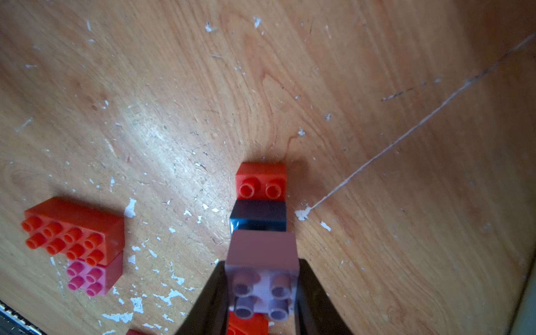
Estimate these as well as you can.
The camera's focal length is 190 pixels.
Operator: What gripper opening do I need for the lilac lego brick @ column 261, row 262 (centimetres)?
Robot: ~3.1 cm
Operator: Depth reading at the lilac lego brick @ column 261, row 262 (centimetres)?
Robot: ~8.1 cm
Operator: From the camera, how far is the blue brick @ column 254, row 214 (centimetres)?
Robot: ~10.7 cm
